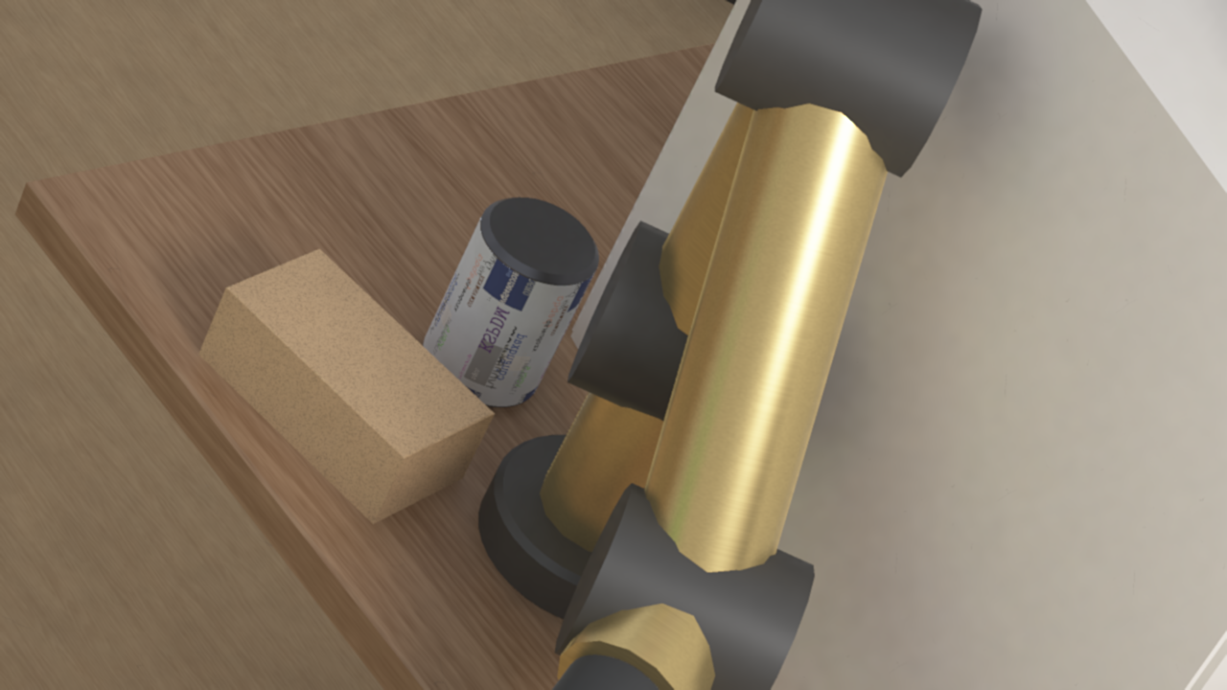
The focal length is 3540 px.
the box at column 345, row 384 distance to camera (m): 2.0
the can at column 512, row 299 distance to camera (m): 2.1
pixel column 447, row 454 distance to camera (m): 2.0
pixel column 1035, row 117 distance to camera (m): 1.8
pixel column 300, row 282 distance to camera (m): 2.0
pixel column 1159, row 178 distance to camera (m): 1.7
